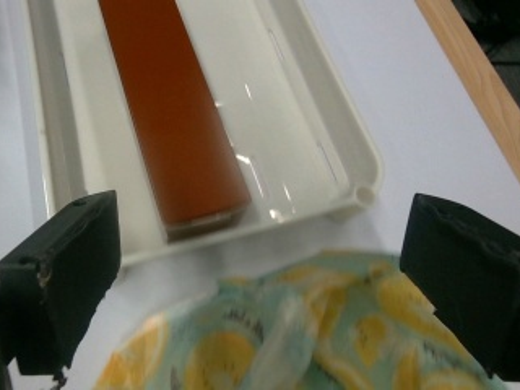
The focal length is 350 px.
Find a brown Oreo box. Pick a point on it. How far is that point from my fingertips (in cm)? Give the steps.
Where the fingertips would meet: pixel (253, 215), depth ≈ 11.2 cm
Brown Oreo box: pixel (190, 164), depth ≈ 19.0 cm
Ahead = object depth - fingertip depth = 19.0 - 11.2 = 7.8 cm
Right of the fingertips ≈ -2.7 cm
Down from the fingertips ≈ -2.2 cm
Straight-line distance = √(ahead² + right² + down²) = √(7.8² + (-2.7)² + (-2.2)²) = 8.5 cm
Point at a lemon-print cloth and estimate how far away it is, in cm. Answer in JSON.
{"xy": [307, 342], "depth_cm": 14.3}
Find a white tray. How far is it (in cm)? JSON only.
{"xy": [303, 147], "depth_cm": 27.1}
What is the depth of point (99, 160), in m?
0.241
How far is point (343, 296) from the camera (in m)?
0.199
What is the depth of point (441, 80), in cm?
32.6
